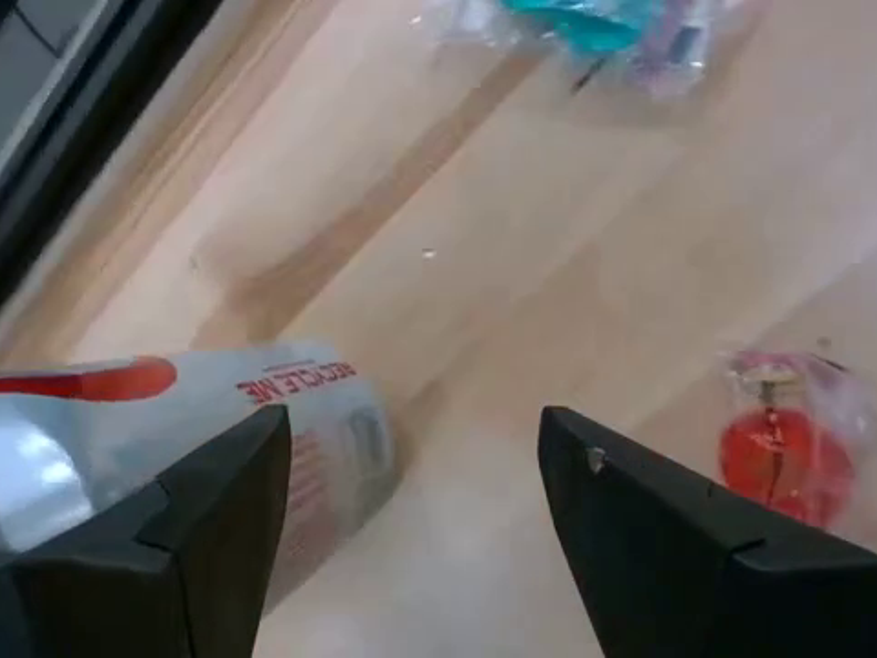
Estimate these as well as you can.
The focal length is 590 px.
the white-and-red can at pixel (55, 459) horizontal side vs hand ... Left.
